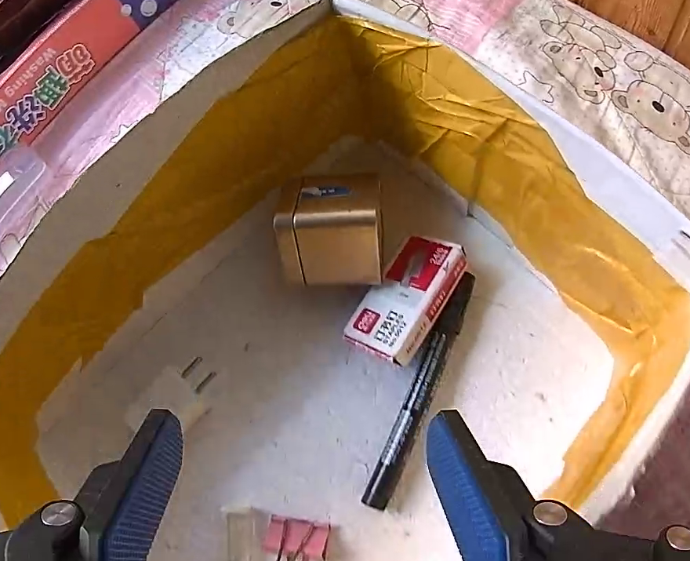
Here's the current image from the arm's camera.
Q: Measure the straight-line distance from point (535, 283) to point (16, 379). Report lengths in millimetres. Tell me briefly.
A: Straight-line distance, point (535, 283) to point (16, 379): 300 mm.
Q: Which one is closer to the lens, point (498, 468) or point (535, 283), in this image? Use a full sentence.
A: Between point (498, 468) and point (535, 283), the lens is nearest to point (498, 468).
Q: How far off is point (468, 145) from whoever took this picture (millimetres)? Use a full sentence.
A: From the viewpoint of this photo, point (468, 145) is 226 mm away.
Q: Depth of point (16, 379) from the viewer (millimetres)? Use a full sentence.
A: The range from the camera to point (16, 379) is 218 mm.
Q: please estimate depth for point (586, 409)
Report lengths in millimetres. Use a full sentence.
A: The scene depth at point (586, 409) is 236 mm.
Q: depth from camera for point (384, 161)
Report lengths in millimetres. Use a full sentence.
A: Relative to the camera, point (384, 161) sits at a depth of 302 mm.
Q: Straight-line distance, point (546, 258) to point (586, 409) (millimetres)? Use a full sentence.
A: The actual distance between point (546, 258) and point (586, 409) is close to 86 mm.
